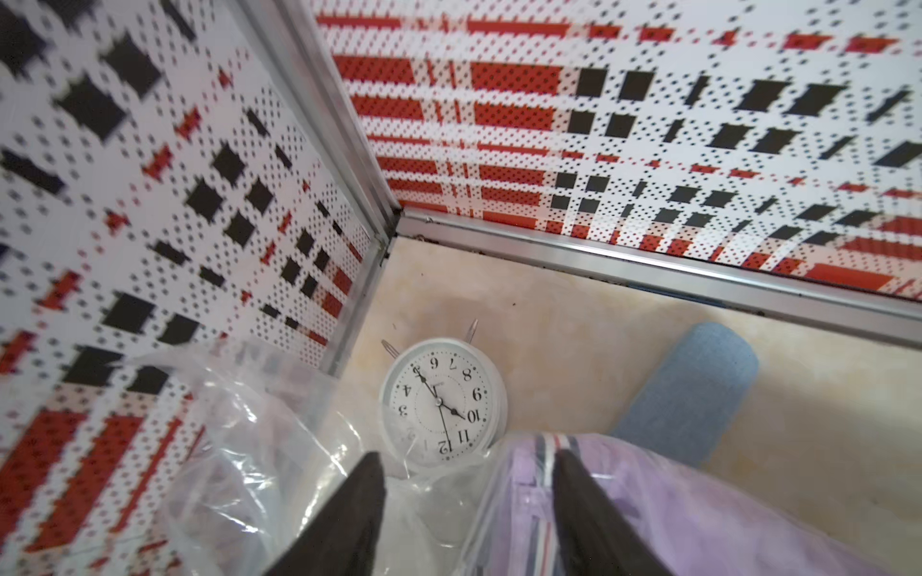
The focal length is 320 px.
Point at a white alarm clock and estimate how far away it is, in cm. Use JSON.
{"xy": [443, 390], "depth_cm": 27.7}
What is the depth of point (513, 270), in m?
0.36
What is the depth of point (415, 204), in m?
0.42
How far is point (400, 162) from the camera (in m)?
0.35
